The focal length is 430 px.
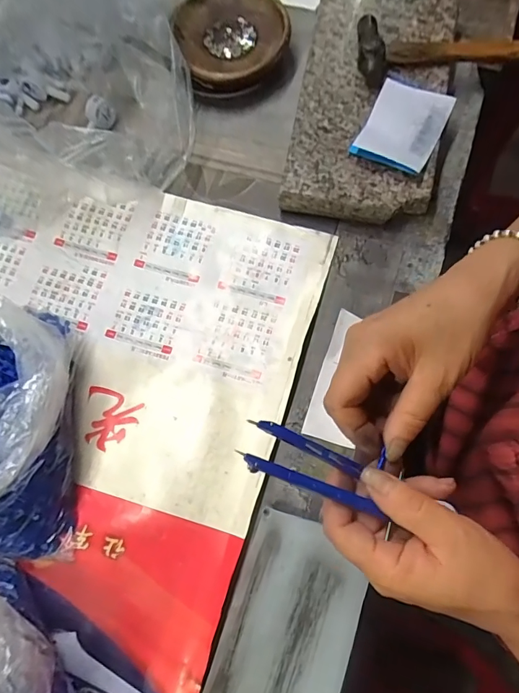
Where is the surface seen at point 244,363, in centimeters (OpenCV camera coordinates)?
(-1.2, 1.7, 37.4)

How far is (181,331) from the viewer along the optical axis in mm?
390

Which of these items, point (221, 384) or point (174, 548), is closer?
point (174, 548)

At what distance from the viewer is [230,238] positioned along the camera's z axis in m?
0.419

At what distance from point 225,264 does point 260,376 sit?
11.2 centimetres

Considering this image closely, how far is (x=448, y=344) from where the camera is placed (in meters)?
0.233

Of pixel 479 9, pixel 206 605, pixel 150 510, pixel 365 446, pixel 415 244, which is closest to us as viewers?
pixel 365 446

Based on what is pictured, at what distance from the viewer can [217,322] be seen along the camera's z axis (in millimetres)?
391

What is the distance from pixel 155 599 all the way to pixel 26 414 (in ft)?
0.550

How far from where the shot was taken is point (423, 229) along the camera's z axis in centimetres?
40.5

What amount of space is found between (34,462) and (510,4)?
2.100 feet

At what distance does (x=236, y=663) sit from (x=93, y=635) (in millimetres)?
113

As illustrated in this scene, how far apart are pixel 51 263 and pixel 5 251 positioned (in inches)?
1.81

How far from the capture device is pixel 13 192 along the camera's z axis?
0.460 metres

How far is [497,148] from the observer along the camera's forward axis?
77.6cm

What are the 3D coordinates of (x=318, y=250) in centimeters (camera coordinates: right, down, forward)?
(5.4, -8.4, 40.5)

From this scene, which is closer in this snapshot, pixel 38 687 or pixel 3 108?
pixel 38 687

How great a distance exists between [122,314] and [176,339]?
0.056 metres

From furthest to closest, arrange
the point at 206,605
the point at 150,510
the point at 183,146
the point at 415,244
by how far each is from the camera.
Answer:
the point at 183,146
the point at 415,244
the point at 150,510
the point at 206,605

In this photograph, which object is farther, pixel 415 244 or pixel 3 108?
pixel 3 108

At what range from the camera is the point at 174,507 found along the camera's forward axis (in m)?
0.338

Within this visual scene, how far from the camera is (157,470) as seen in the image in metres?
0.351

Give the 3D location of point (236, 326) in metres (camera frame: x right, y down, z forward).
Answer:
(-0.020, -0.015, 0.387)
